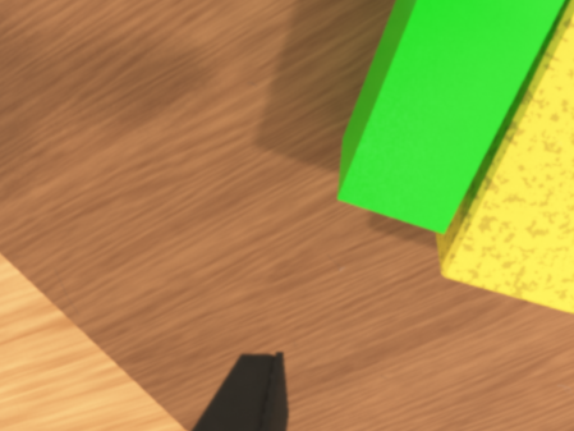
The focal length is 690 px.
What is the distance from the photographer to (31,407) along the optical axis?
34.7cm

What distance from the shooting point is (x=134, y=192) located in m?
0.277

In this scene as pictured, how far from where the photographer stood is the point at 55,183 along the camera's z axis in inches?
10.97

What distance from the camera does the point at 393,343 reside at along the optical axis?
303 millimetres

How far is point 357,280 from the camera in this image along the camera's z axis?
0.943 feet

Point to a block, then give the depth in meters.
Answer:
[454,62], 0.189 meters

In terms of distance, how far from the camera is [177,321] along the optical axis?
1.014ft

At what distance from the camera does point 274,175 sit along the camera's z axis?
266mm

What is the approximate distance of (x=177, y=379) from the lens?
1.075 ft

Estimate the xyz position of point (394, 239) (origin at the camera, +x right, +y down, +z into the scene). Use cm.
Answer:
(4.4, 1.0, 27.5)

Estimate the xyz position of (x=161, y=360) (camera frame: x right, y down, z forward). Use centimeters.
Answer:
(-5.6, 6.6, 32.2)
